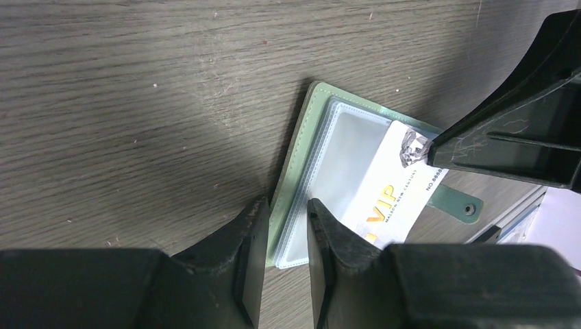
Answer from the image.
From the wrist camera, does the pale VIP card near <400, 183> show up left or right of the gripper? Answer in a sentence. That's right.
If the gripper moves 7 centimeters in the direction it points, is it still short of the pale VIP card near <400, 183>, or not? no
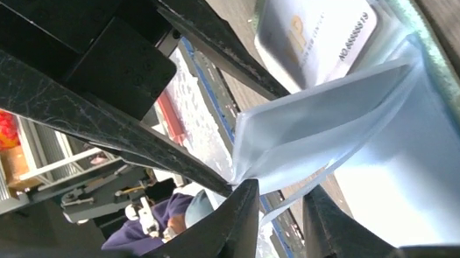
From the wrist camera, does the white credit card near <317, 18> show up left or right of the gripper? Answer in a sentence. That's right.
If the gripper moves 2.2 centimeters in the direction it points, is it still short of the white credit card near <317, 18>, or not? yes
